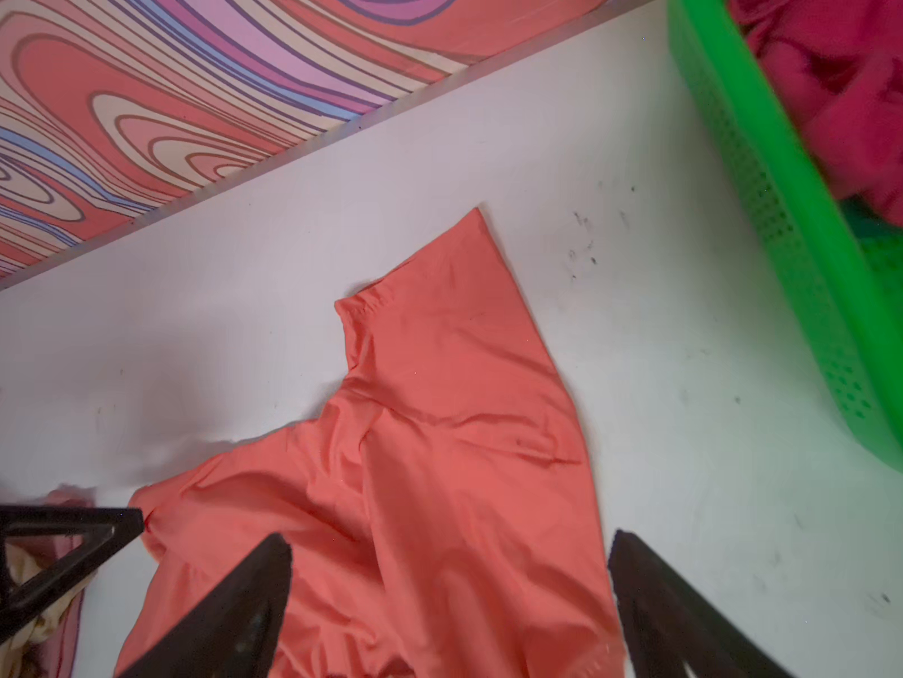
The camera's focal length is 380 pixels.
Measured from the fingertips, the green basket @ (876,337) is sixteen centimetres away.
